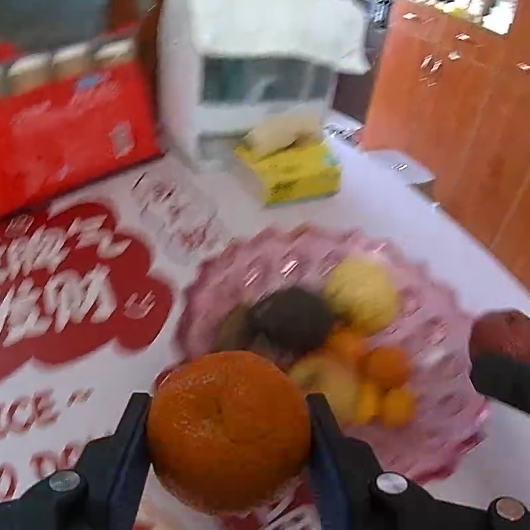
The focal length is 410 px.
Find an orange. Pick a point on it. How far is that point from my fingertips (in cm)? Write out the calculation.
Where the fingertips would meet: at (220, 409), depth ≈ 13.1 cm
Orange: at (229, 420), depth ≈ 9.6 cm
Forward = object depth - fingertip depth = 9.6 - 13.1 = -3.5 cm
Right of the fingertips ≈ 0.2 cm
Down from the fingertips ≈ -0.6 cm
Total distance = √(forward² + right² + down²) = √((-3.5)² + 0.2² + (-0.6)²) = 3.6 cm
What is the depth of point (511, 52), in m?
1.179
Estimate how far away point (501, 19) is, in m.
1.204
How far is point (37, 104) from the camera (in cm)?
44.1
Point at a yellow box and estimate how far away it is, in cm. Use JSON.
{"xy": [296, 173], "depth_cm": 53.4}
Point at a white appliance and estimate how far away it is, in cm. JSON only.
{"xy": [248, 47], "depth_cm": 44.7}
